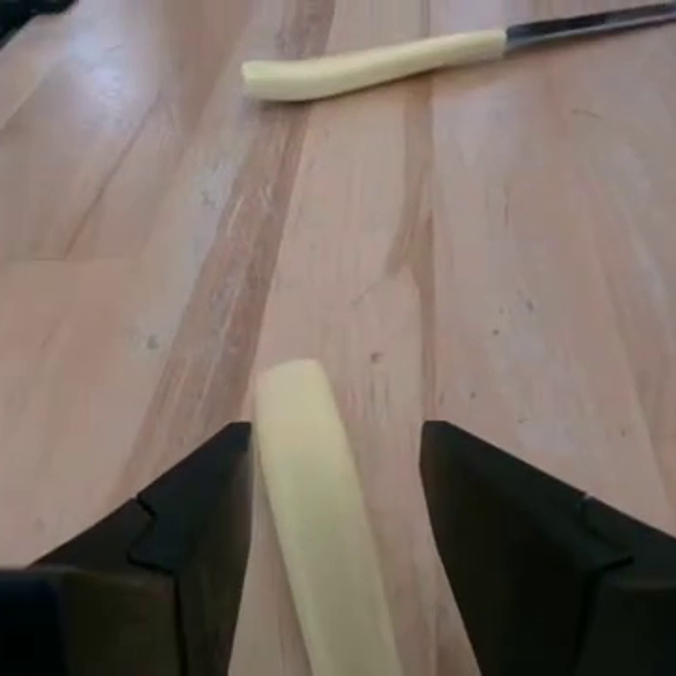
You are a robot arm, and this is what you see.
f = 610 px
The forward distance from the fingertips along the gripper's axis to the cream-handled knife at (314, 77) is 168 mm.
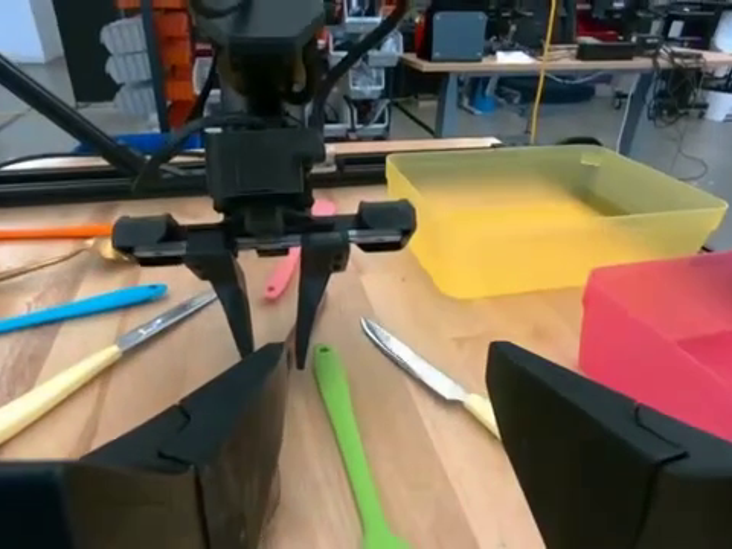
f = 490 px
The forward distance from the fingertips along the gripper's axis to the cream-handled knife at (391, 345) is 207 mm.
